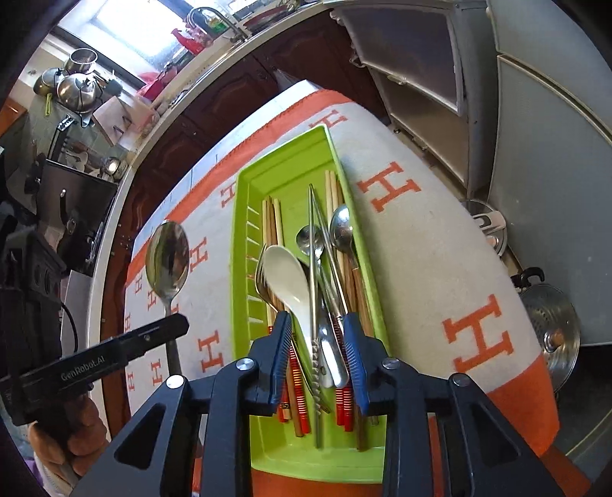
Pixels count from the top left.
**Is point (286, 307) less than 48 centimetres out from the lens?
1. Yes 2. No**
1

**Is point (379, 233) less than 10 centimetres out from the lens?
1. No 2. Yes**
1

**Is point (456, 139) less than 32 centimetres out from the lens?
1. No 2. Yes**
1

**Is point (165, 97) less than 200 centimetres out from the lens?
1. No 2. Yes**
2

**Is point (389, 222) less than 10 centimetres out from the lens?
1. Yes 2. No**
2

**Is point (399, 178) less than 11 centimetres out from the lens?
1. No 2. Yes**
1

